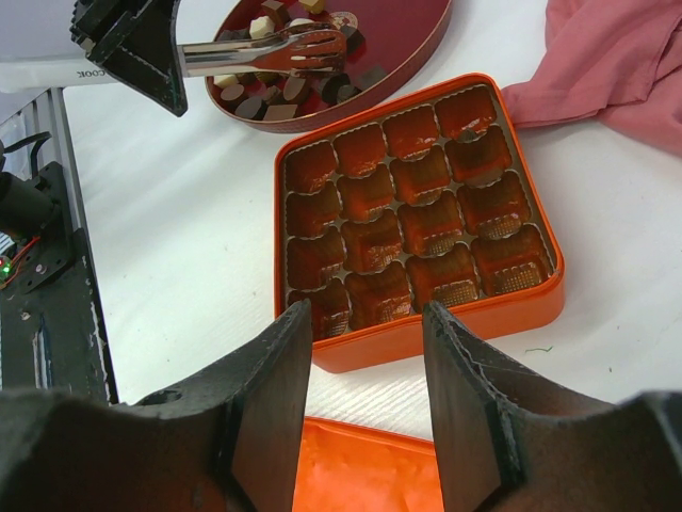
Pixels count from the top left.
What's the depth to the orange tin @ (390, 348)? Use inches. Round it. Answer in a sentence.
Answer:
It's 12 in away.
Distance from the spot at pixel (555, 206) to the orange tin @ (390, 348)? Use inches. Round it. Answer in a sentence.
Answer:
I'd say 6 in.
How far is the spot at pixel (395, 57) away from the spot at pixel (633, 234)? Use inches. Round it. Tell me briefly.
Answer:
About 11 in.
